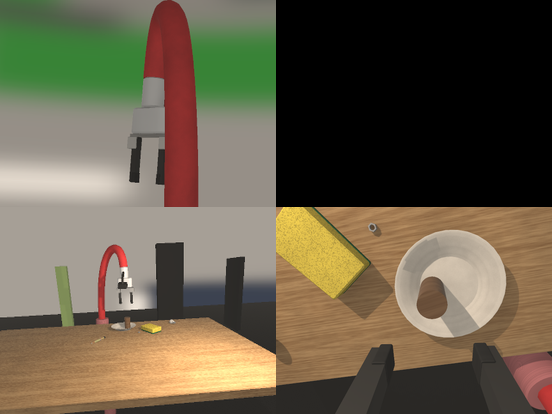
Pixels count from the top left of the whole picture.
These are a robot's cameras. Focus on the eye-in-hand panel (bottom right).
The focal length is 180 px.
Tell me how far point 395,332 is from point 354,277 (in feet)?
0.362

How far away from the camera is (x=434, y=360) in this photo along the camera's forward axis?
12.62 inches

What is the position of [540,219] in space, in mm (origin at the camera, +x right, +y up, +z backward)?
(163, 117, -217)

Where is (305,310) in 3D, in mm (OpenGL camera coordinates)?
(-171, -1, -303)

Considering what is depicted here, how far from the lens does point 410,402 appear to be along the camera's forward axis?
1.460 meters

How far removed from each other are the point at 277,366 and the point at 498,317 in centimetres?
40.4

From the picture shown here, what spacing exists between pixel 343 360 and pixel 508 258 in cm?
32.0

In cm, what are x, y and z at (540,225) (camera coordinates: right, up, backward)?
(16.5, 11.1, -22.0)

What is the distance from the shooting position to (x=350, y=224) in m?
0.244

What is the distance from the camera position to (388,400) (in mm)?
1467

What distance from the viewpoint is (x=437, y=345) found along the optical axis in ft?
1.009

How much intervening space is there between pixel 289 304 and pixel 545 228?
38.7 centimetres

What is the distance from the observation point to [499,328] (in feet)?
0.930

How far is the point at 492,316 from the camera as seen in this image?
0.832ft

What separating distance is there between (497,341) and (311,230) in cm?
30.9

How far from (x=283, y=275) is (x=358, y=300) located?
0.110 meters

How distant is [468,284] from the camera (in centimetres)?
25.6

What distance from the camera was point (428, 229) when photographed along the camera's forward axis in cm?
23.7
